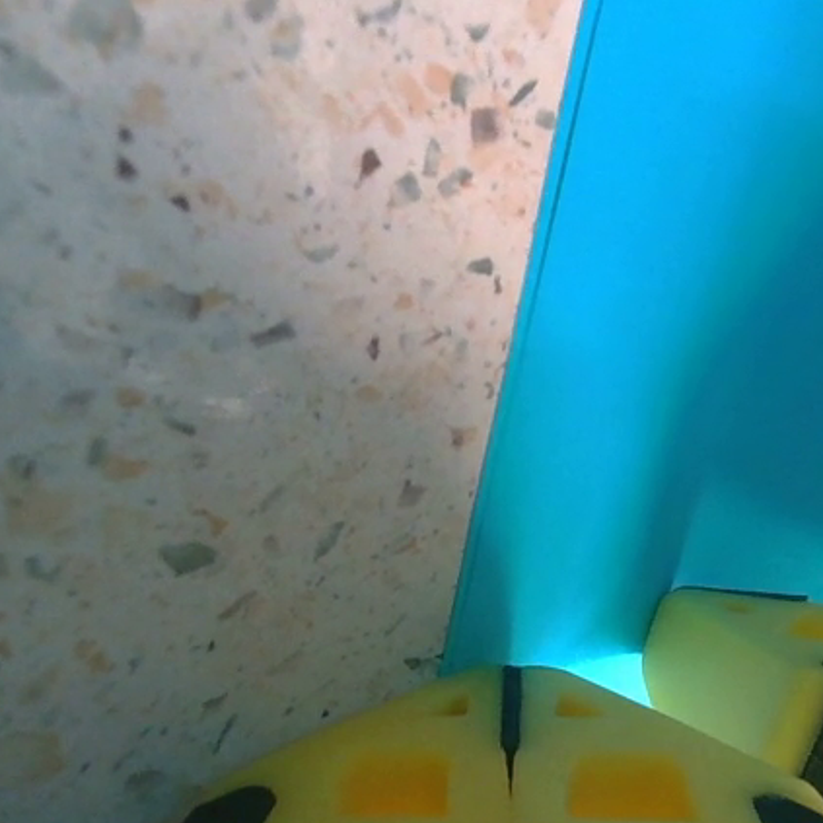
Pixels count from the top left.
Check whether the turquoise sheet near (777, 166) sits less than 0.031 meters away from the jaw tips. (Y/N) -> N.
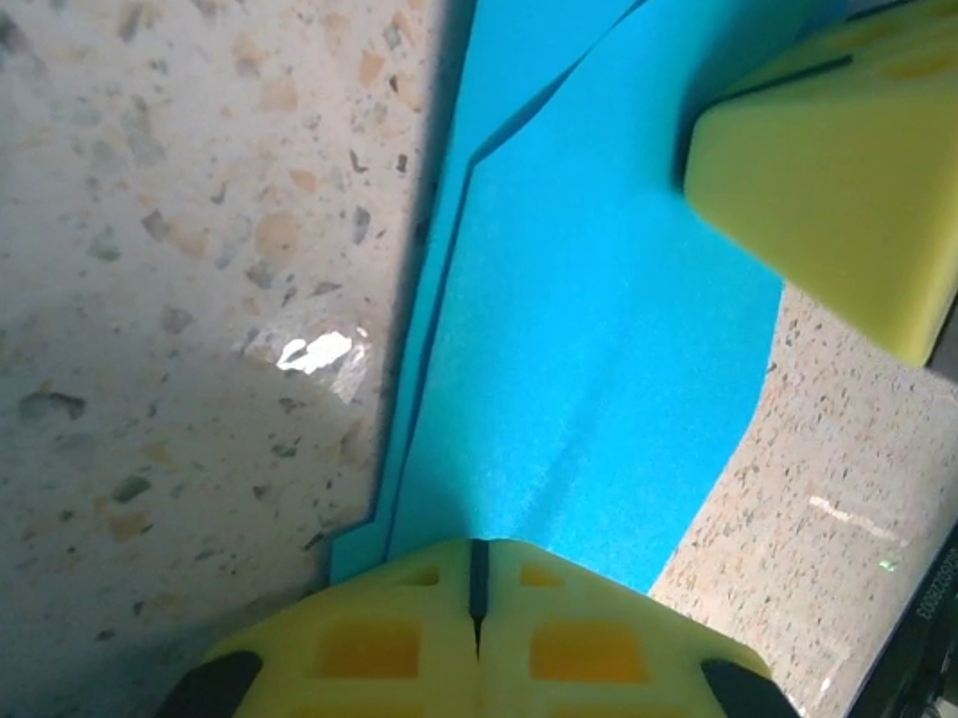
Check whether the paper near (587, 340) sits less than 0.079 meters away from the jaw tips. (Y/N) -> Y.
